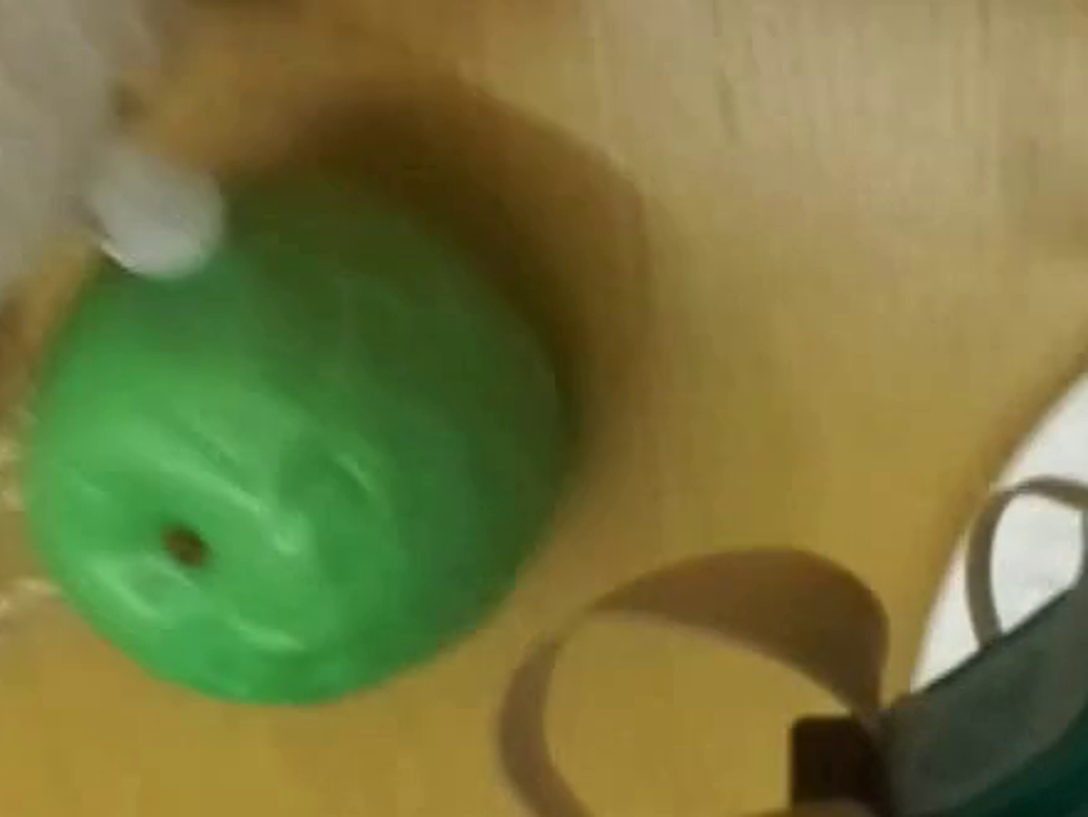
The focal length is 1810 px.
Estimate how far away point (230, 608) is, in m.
0.272
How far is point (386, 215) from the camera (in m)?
0.283
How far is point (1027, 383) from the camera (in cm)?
28.3
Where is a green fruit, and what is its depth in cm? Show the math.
Location: (304, 438)
Opposite edges: (54, 582), (519, 317)
Size in pixels = √((519 − 54)² + (582 − 317)²) = 535 px
Actual size ≈ 8.2 cm
Distance = focal length × actual size ÷ size in pixels = 1810 × 8.2 ÷ 535 = 27.7 cm
